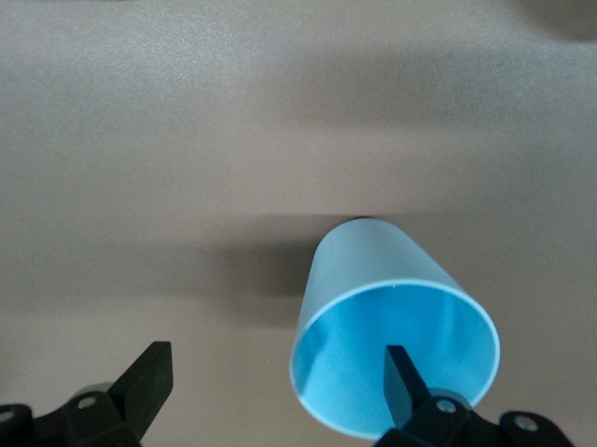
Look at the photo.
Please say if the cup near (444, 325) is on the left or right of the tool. right
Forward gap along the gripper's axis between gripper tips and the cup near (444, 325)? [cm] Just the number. 0.7
